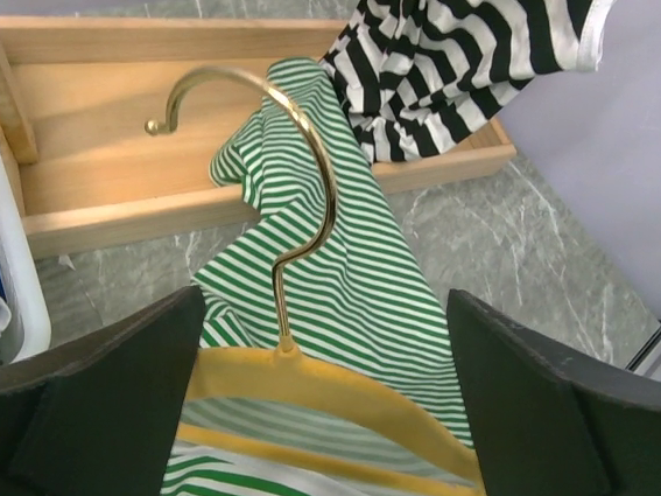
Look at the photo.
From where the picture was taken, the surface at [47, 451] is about 0.073 meters away.
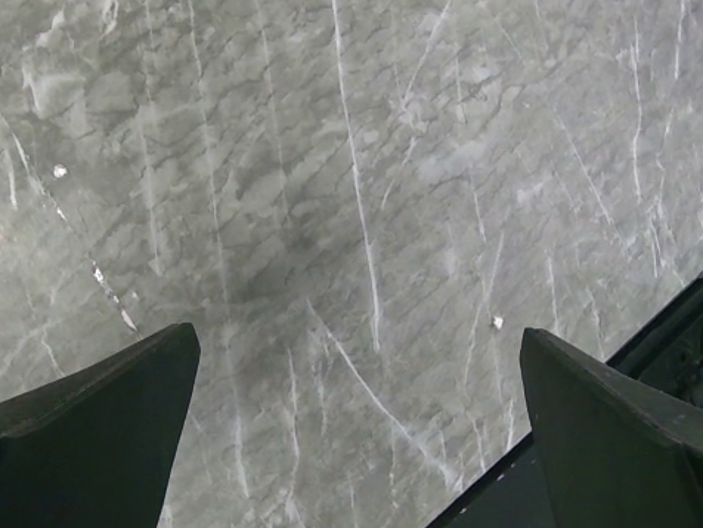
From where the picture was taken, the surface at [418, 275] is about 0.325 meters away.
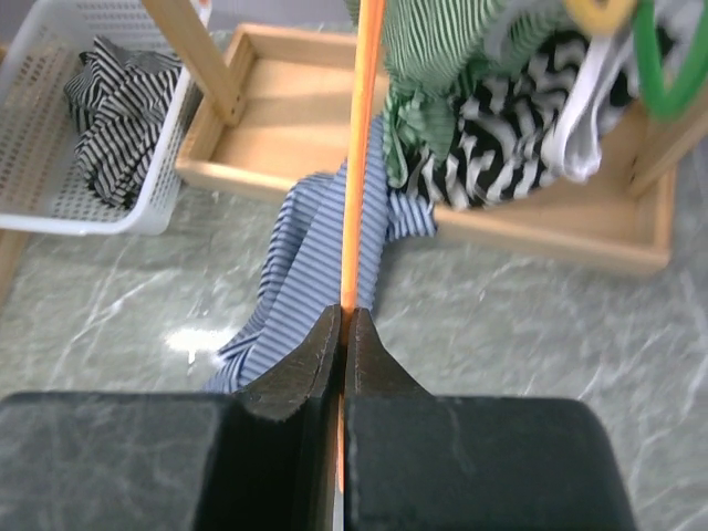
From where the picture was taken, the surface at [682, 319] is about 0.461 meters away.
